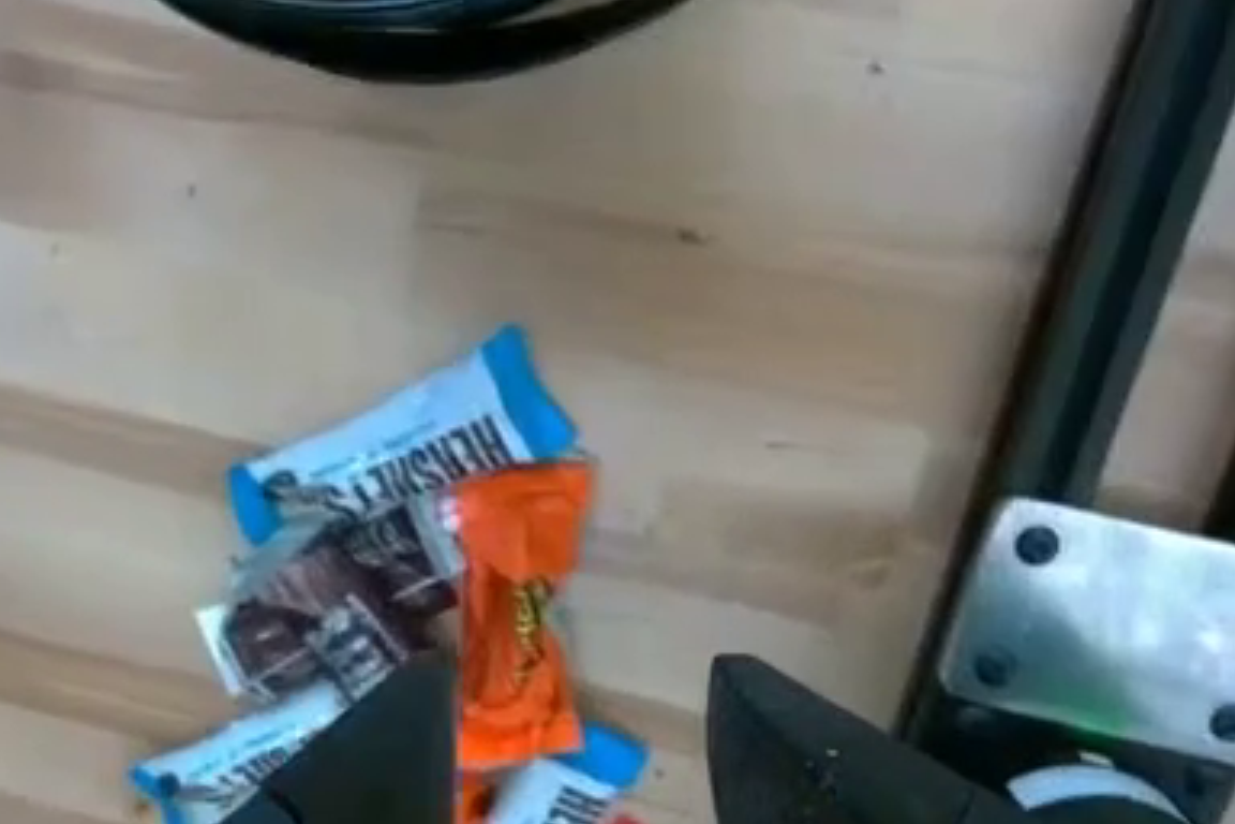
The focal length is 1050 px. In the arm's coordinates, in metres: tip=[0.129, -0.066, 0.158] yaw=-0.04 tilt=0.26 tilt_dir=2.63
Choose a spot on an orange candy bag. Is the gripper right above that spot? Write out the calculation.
Orange candy bag: at (519, 510)
Where the gripper would land: (704, 453)
Offset right in the picture ≈ -0.044 m
Offset up in the picture ≈ -0.014 m
Picture right, in the arm's axes = (cos(yaw), sin(yaw)) = (cos(-0.04), sin(-0.04)) = (0.999, -0.040)
Picture up, in the arm's axes = (-sin(yaw), cos(yaw)) = (0.040, 0.999)
Move = offset right × picture right + offset up × picture up = -0.044 × (0.999, -0.040) + (-0.014) × (0.040, 0.999) = (-0.045, -0.012) m
Goal = tip + move = (0.129, -0.066) + (-0.045, -0.012) = (0.084, -0.078) m
Distance to move = √((-0.045)² + (-0.012)²) = 0.047 m
Lined up (within 0.02 m)? 0.047 ≥ 0.02, so no
